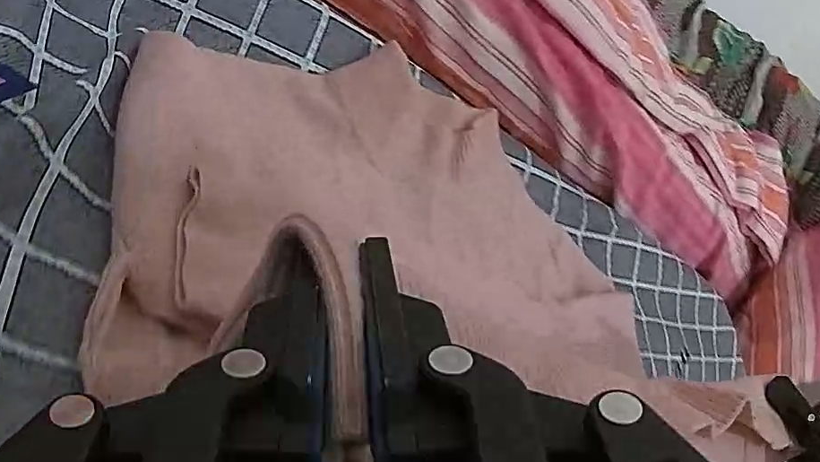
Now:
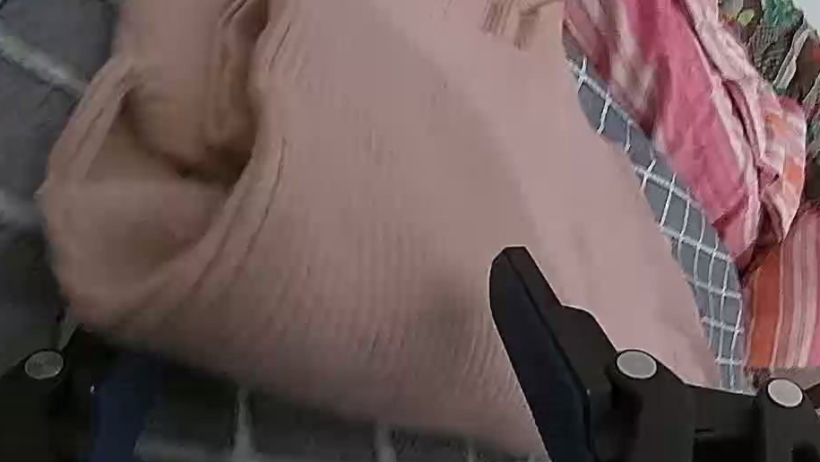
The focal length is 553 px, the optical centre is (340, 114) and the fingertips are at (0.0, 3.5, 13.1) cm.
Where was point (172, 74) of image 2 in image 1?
[154, 261]
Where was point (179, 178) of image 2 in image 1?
[169, 336]
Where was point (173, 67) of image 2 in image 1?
[154, 255]
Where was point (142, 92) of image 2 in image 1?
[135, 278]
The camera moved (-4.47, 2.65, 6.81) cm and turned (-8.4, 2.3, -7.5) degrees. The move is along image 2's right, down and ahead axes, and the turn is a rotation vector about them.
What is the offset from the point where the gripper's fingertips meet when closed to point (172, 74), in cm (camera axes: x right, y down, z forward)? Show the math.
Match in image 1: (154, 261)
Lens distortion: too large to triangulate
Depth by eye ≈ 12.5 cm
Right of the camera = (x - centre x) · depth / focal length = (172 - 340) · 12.5 / 553 = -3.8 cm
Down from the camera = (y - centre y) · depth / focal length = (74 - 114) · 12.5 / 553 = -0.9 cm
From the fingertips = (right, down, depth) - fingertips = (-3.8, -0.9, 12.5) - (0.0, 3.5, 13.1) = (-3.8, -4.4, -0.6) cm
Between the fingers? no
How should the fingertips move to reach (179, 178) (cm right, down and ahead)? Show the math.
Match in image 1: (169, 336)
Lens distortion: too large to triangulate
Depth by eye ≈ 11.5 cm
Right of the camera ≈ -3.5 cm
Down from the camera ≈ 1.4 cm
From the fingertips = (right, down, depth) - fingertips = (-3.5, 1.4, 11.5) - (0.0, 3.5, 13.1) = (-3.5, -2.1, -1.6) cm
Between the fingers? no
